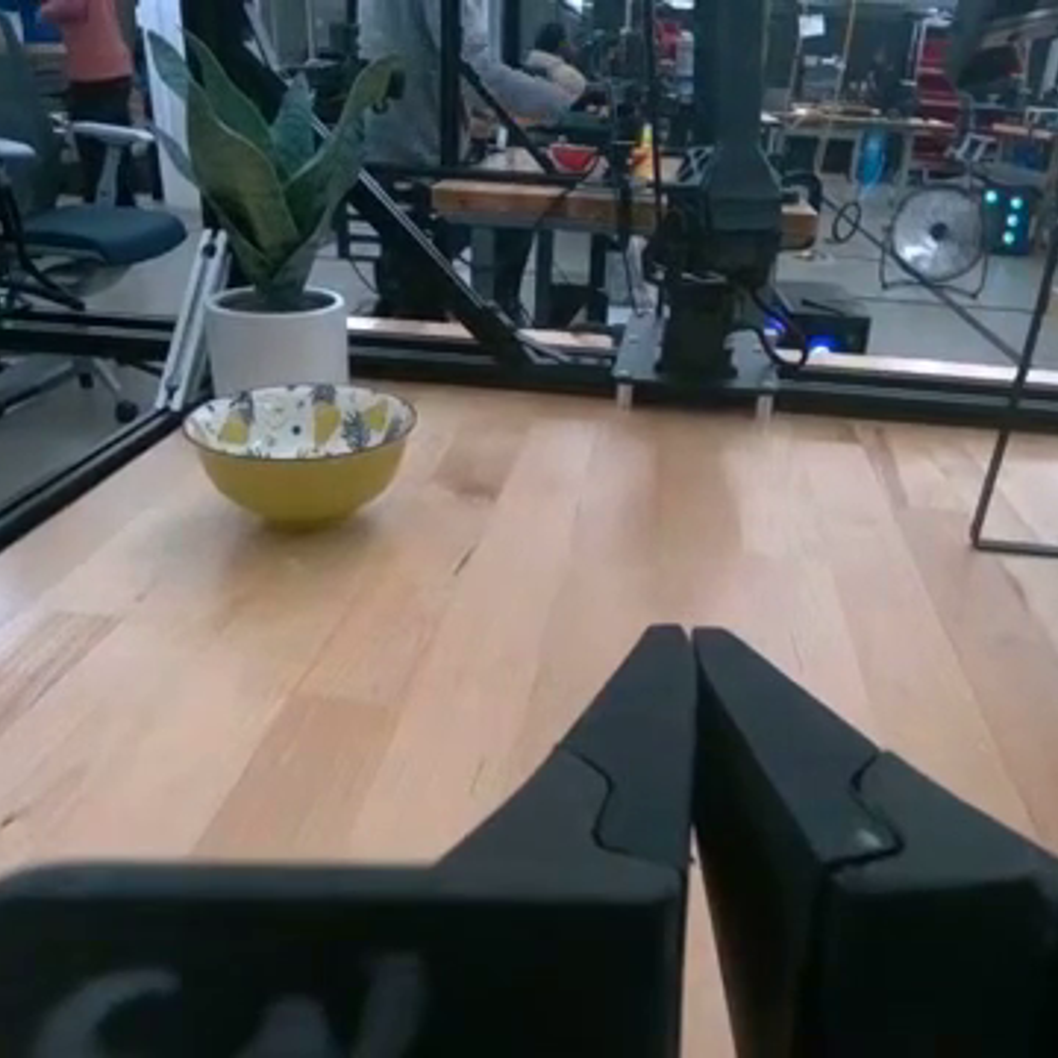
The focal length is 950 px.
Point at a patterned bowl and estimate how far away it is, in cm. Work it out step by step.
Position in the image: (295, 483)
Opposite edges: (201, 456), (401, 456)
Size in pixels = 401 − 201 = 200 px
Real size ≈ 10.3 cm
Depth = focal length × real size / size in pixels = 950 × 10.3 / 200 = 48.9 cm
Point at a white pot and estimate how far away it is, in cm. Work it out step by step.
Position in the image: (268, 348)
Opposite edges: (207, 342), (345, 334)
Size in pixels = √((345 − 207)² + (342 − 334)²) = 138 px
Real size ≈ 9.3 cm
Depth = focal length × real size / size in pixels = 950 × 9.3 / 138 = 64.0 cm
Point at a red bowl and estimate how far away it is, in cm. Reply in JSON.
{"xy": [568, 157], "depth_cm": 200.3}
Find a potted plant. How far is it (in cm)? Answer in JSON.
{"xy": [274, 174], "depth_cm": 60.8}
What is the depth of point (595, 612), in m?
0.483
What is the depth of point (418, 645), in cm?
45.0
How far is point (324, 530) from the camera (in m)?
0.543
